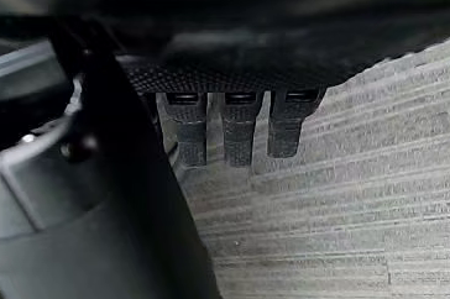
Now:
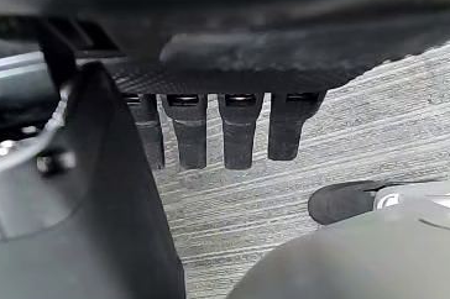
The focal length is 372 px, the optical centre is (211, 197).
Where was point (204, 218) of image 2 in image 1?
[271, 220]
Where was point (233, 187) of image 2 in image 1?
[299, 193]
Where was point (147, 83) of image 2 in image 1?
on the gripper
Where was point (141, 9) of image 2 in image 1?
on the gripper
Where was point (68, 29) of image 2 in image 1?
on the gripper
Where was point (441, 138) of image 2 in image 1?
out of view
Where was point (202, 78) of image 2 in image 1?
on the gripper
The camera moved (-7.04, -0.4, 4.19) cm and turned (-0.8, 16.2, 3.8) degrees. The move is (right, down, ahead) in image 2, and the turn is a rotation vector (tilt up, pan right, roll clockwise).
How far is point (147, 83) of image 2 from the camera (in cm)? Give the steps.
Same point in image 1: it moves with the camera, so can't triangulate
Depth by eye ≈ 8.2 cm
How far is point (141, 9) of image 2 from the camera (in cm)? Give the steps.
Same point in image 1: it moves with the camera, so can't triangulate
Depth by eye ≈ 4.8 cm
